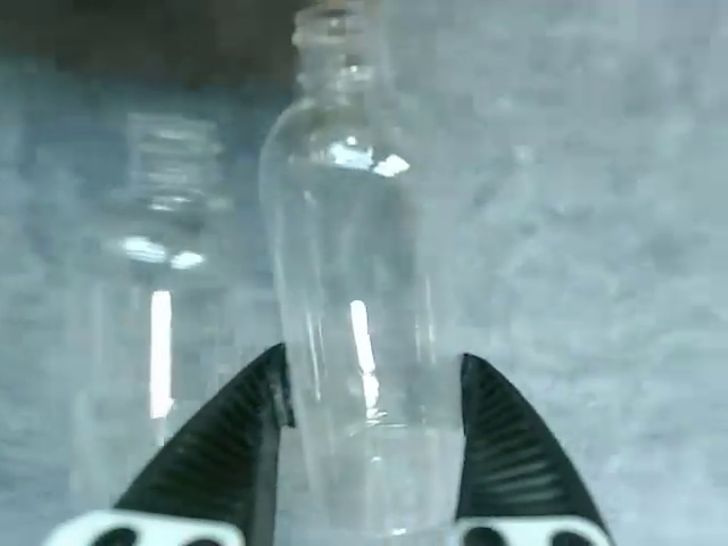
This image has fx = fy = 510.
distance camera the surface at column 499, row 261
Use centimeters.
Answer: Roughly 13.0 centimeters.
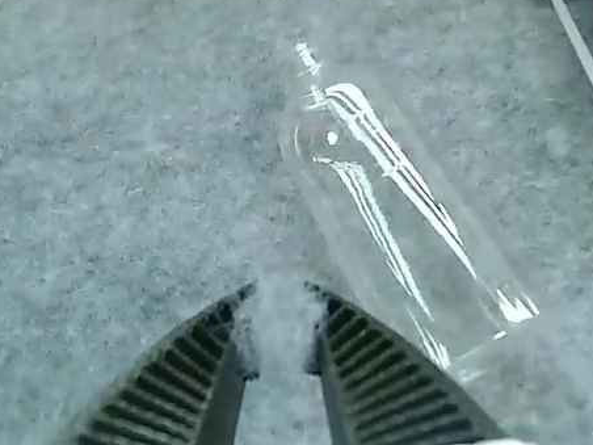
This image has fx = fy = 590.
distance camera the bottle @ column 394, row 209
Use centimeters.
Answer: Roughly 19.6 centimeters.
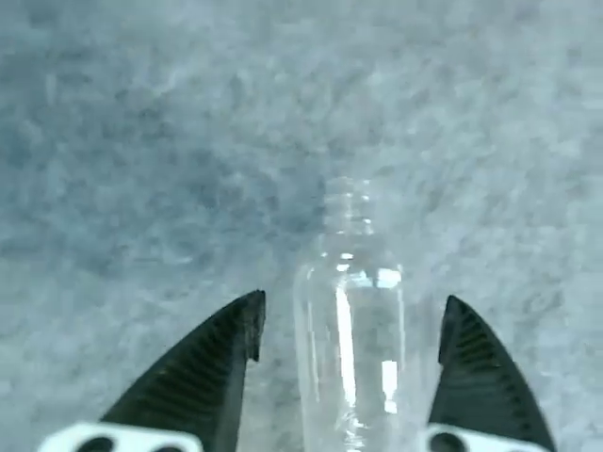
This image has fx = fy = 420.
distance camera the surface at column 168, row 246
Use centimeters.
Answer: Roughly 13.7 centimeters.
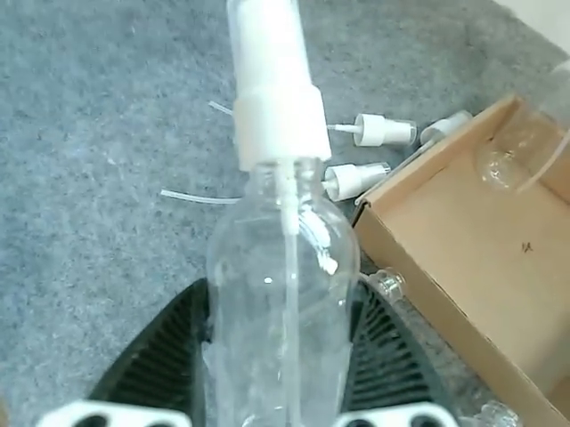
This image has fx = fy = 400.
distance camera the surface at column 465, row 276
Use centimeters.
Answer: Roughly 25.4 centimeters.
